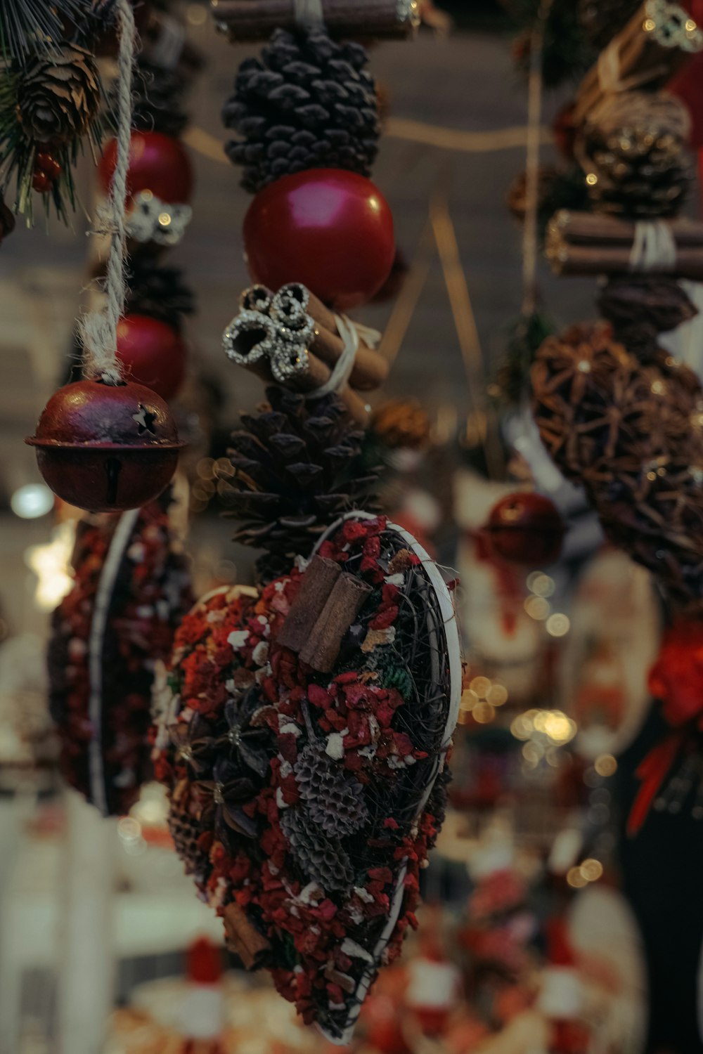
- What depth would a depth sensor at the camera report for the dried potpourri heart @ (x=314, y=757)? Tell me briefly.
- I'd say 519 mm.
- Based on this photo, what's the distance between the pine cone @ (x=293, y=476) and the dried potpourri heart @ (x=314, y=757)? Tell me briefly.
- That's roughly 119 mm.
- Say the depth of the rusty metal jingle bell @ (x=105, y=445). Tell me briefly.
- Around 498 mm.
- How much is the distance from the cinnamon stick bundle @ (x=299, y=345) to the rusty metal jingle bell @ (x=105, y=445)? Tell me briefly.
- 93 mm or so.
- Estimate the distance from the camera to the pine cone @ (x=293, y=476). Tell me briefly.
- I'd estimate 582 mm.
